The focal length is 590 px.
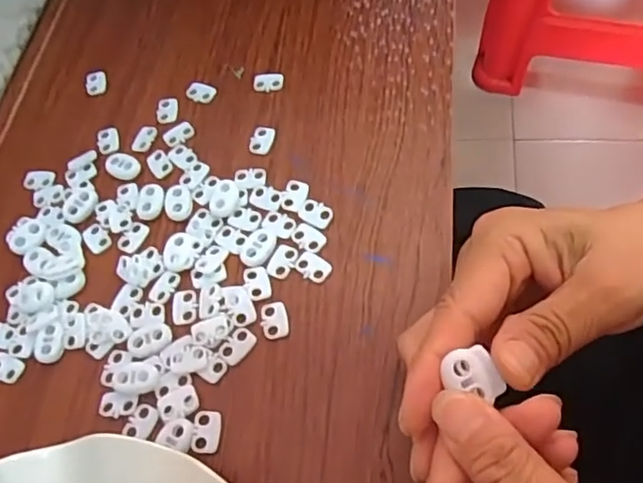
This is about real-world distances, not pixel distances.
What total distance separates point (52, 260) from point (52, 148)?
0.298ft

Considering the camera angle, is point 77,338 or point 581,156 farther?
point 581,156

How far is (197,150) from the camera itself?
1.173ft

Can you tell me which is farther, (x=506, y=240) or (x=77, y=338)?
(x=77, y=338)

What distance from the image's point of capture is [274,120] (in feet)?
1.187

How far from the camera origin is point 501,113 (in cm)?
97.6

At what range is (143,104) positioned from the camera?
385 mm

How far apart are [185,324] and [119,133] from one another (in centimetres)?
14.5

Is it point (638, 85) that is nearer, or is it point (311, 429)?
point (311, 429)

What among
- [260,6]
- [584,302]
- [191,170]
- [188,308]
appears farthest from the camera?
[260,6]

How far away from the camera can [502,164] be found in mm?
932

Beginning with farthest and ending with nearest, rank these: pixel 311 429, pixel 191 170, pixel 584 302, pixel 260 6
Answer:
1. pixel 260 6
2. pixel 191 170
3. pixel 311 429
4. pixel 584 302

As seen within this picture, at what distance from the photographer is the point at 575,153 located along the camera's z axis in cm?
92.2

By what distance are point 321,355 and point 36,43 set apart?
0.319m

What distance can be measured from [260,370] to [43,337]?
0.117 metres

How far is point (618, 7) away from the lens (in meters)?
1.105

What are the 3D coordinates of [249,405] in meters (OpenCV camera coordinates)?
(-0.034, 0.078, 0.281)

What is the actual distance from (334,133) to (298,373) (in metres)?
0.144

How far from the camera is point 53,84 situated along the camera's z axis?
1.348ft

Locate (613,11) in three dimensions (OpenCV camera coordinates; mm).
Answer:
(545, -429, 1107)

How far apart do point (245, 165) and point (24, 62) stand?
203 millimetres

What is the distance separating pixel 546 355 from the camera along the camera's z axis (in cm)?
21.0

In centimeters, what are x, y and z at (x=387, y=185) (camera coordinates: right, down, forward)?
(3.6, -3.0, 32.6)
